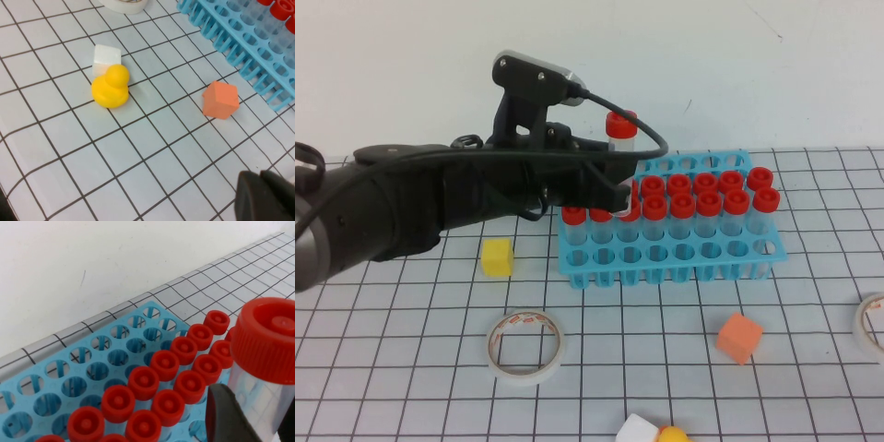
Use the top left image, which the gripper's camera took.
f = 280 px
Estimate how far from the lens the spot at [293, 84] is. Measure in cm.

42

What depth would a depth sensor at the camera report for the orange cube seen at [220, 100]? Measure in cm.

36

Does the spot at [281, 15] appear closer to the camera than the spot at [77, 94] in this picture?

nope

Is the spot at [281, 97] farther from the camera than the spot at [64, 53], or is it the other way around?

spot at [281, 97]

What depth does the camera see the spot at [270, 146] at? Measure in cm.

39

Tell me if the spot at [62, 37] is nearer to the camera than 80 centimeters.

yep

